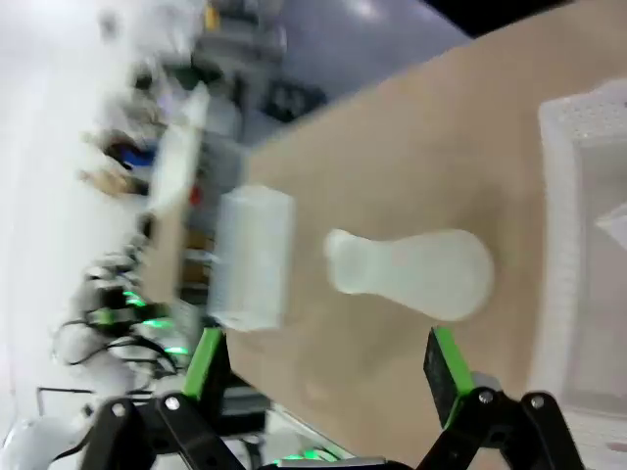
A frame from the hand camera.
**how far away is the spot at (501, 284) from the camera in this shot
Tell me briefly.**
Looks like 34.0 centimeters.

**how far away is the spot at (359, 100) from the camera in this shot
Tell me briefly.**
Looks like 57.6 centimeters.

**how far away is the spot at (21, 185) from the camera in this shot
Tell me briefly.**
Looks like 329.4 centimeters.

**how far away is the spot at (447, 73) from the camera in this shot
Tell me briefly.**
Looks like 42.3 centimeters.

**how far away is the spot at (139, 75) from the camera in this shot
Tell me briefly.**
Looks like 333.8 centimeters.

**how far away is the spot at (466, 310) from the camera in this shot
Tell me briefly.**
Looks like 34.7 centimeters.

